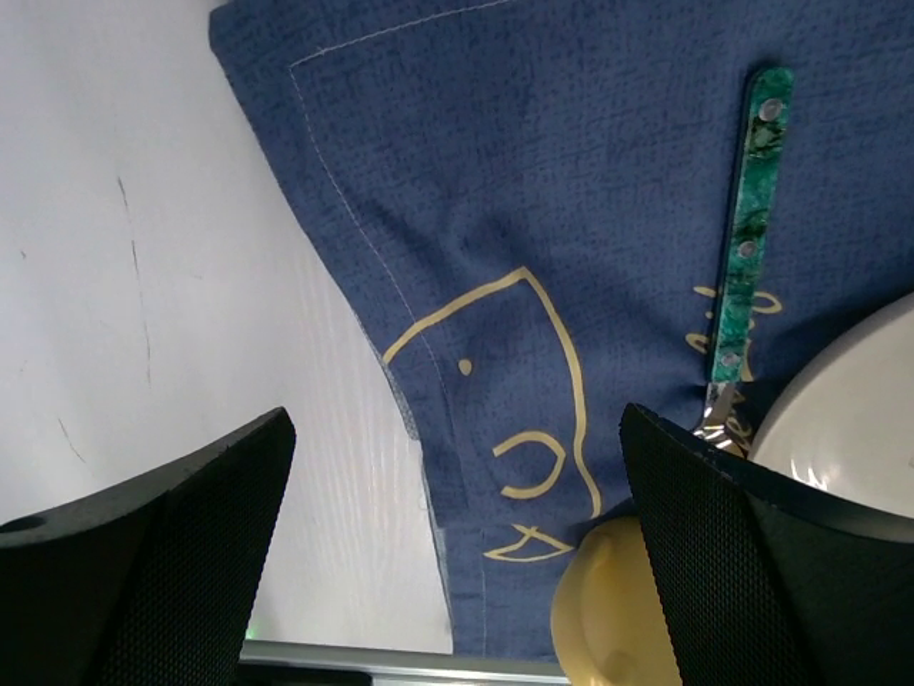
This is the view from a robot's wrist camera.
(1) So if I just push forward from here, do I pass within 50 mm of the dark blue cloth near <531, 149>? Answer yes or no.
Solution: yes
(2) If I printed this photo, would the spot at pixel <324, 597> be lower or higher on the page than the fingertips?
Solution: lower
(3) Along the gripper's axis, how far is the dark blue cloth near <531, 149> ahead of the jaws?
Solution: roughly 83 mm
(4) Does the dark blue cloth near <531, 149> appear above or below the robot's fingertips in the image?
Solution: above
